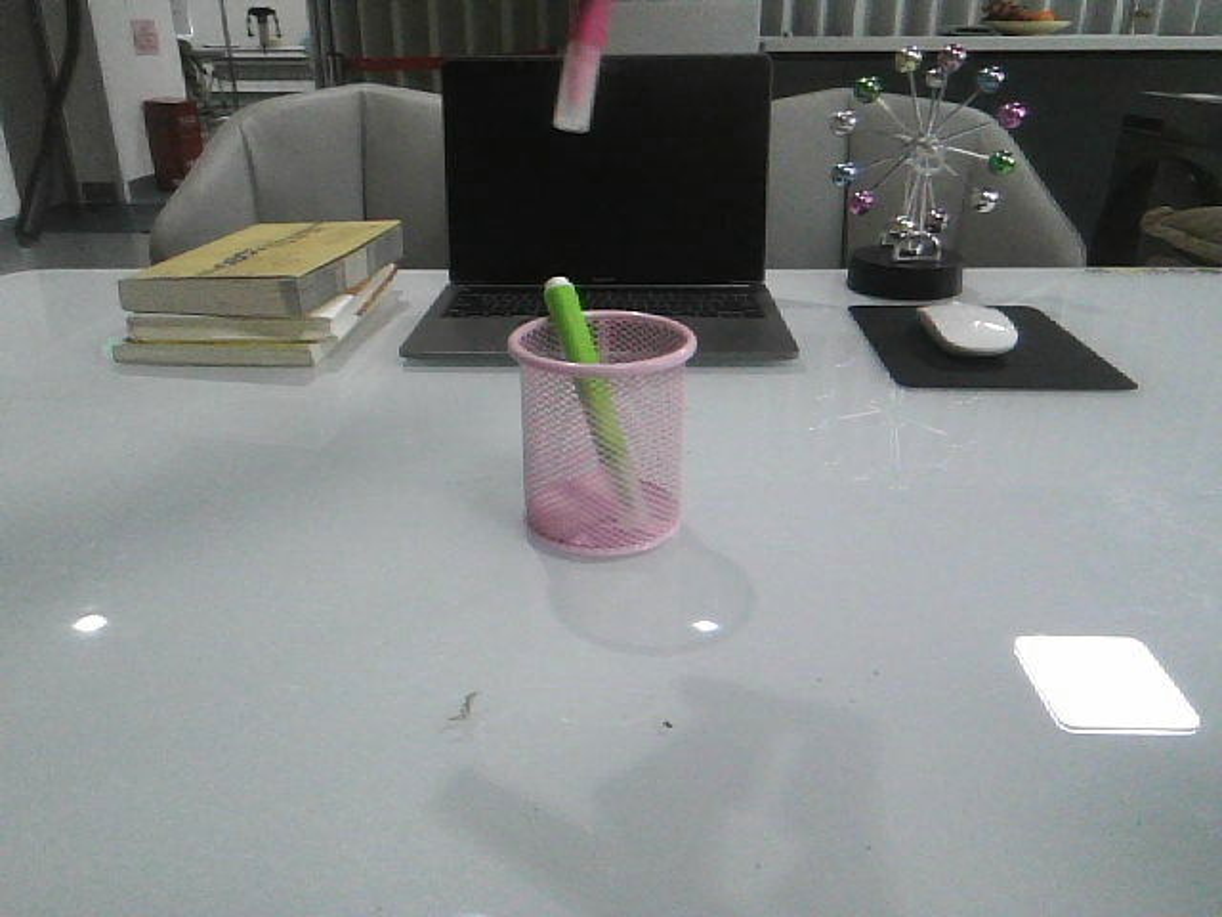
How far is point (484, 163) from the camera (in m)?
0.874
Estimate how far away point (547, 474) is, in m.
0.447
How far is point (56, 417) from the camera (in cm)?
62.9
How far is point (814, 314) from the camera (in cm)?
84.5
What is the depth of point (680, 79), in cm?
85.4
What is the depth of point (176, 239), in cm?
113.6
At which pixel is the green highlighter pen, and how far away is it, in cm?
(573, 321), 46.8 cm
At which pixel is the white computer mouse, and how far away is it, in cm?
(967, 329), 70.6 cm
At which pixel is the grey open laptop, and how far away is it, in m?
(638, 182), 0.872 m
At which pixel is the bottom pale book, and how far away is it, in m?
(178, 350), 0.714 m
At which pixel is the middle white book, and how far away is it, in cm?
(331, 319), 71.6 cm
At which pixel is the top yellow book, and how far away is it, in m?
(256, 276), 0.700 m
